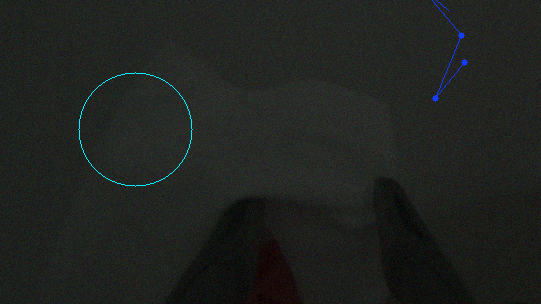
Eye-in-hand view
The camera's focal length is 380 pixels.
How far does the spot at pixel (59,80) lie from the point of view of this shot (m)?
0.497
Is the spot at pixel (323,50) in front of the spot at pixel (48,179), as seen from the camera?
no
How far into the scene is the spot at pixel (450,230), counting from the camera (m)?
0.667
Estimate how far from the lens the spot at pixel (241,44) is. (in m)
0.585
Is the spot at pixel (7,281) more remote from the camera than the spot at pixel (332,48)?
no
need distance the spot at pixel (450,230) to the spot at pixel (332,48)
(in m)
0.406
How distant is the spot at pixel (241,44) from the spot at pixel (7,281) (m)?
0.468
